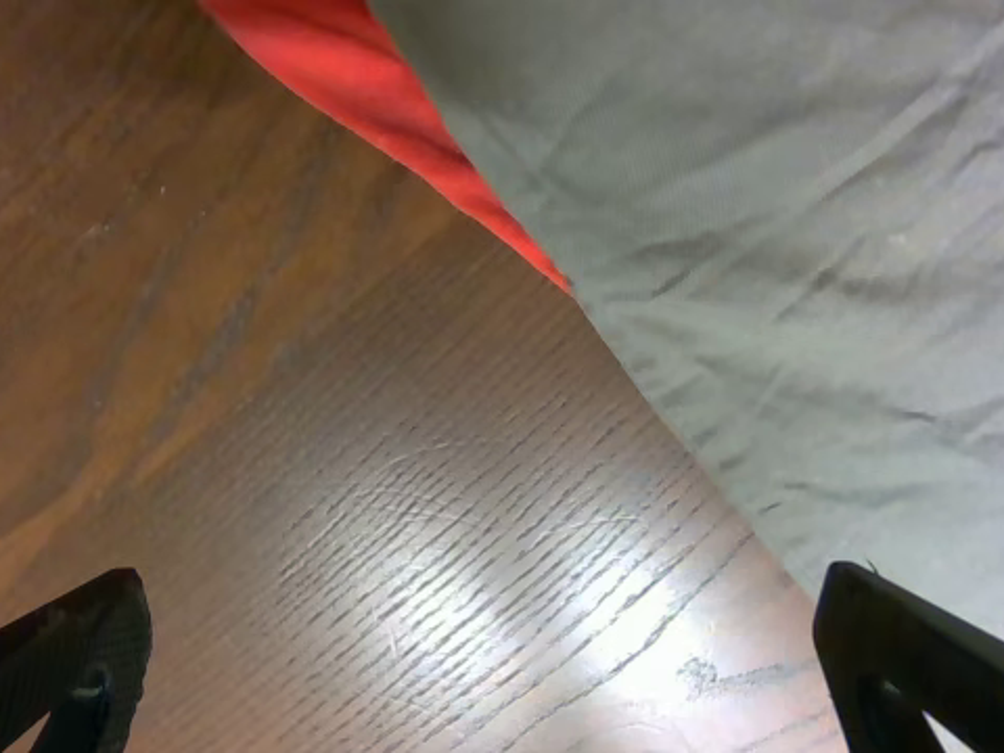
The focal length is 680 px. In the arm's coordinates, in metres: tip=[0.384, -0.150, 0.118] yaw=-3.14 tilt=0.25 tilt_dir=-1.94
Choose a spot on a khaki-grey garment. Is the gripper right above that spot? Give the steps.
Khaki-grey garment: pixel (825, 185)
Spot straight below the gripper: (442, 406)
Offset right in the picture ≈ 0.108 m
Offset up in the picture ≈ 0.070 m
Picture right, in the arm's axes = (cos(yaw), sin(yaw)) = (cos(-3.14), sin(-3.14)) = (-1.000, -0.002)
Picture up, in the arm's axes = (-sin(yaw), cos(yaw)) = (0.002, -1.000)
Move = offset right · picture right + offset up · picture up = 0.108 · (-1.000, -0.002) + 0.070 · (0.002, -1.000) = (-0.108, -0.070) m
Goal = tip + move = (0.384, -0.150) + (-0.108, -0.070) = (0.276, -0.220) m
Distance to move = √((-0.108)² + (-0.070)²) = 0.129 m
Lined up (within 0.02 m)? 0.129 ≥ 0.02, so no
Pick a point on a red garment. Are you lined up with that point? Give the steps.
Red garment: pixel (318, 40)
Spot straight below the gripper: (442, 406)
Offset right in the picture ≈ -0.034 m
Offset up in the picture ≈ 0.106 m
Picture right, in the arm's axes = (cos(yaw), sin(yaw)) = (cos(-3.14), sin(-3.14)) = (-1.000, -0.002)
Picture up, in the arm's axes = (-sin(yaw), cos(yaw)) = (0.002, -1.000)
Move = offset right · picture right + offset up · picture up = -0.034 · (-1.000, -0.002) + 0.106 · (0.002, -1.000) = (0.034, -0.106) m
Goal = tip + move = (0.384, -0.150) + (0.034, -0.106) = (0.418, -0.256) m
Distance to move = √(0.034² + (-0.106)²) = 0.111 m
Lined up (within 0.02 m)? 0.111 ≥ 0.02, so no
